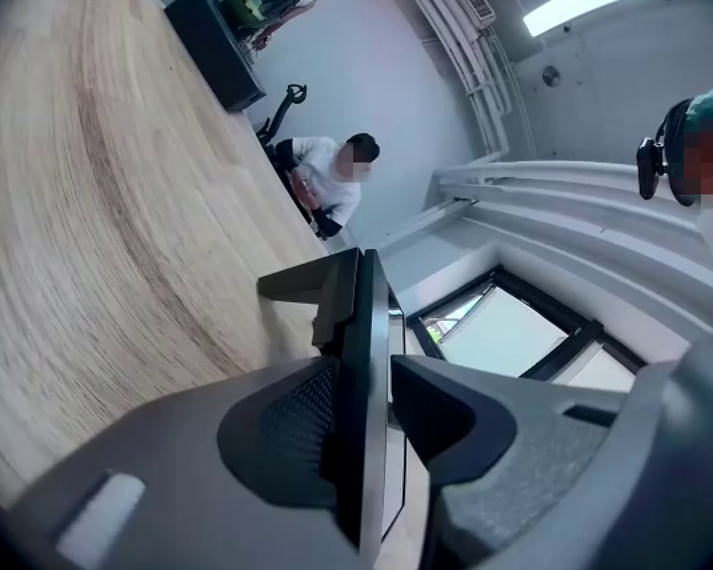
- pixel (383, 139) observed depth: 1.8 metres
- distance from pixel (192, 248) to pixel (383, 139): 2.4 metres
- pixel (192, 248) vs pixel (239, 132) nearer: pixel (192, 248)
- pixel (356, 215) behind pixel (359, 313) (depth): 2.1 metres
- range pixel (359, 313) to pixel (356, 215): 2.3 metres
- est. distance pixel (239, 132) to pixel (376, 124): 2.1 metres
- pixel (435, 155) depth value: 2.0 metres
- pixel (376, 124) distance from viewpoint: 1.8 metres
